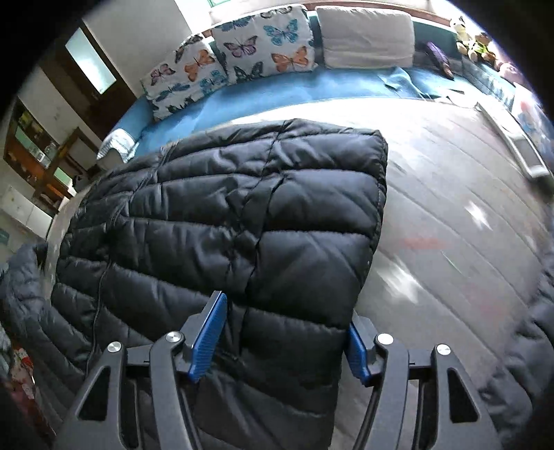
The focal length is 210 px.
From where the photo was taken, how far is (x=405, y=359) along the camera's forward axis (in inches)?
2.33

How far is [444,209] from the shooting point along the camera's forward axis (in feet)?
0.410

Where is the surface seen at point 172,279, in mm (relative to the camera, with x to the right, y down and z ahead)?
(-71, 26, 128)

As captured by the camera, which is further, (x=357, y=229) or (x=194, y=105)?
(x=194, y=105)

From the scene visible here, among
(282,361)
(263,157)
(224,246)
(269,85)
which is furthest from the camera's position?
(269,85)

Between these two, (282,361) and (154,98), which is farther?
(154,98)

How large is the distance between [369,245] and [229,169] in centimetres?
11.2

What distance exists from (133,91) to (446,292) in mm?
2242

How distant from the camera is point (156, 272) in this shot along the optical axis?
133mm

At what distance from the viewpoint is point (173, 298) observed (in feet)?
0.395

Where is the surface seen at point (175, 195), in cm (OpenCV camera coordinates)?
(-8.3, -3.5, 15.4)

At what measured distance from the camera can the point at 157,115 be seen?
1.164m

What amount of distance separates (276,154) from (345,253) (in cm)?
8.8

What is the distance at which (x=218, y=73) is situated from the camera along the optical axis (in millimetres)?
1065

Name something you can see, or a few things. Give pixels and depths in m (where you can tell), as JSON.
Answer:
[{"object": "white cushion", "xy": [364, 35]}, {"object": "blue sofa", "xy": [294, 90], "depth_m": 0.872}, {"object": "grey star-patterned quilted mat", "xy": [450, 208], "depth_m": 0.123}, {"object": "black quilted puffer jacket", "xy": [242, 215], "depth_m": 0.128}]

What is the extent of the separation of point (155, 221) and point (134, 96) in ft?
6.871

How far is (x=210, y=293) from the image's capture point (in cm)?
11.8

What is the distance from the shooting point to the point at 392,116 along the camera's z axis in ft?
0.599
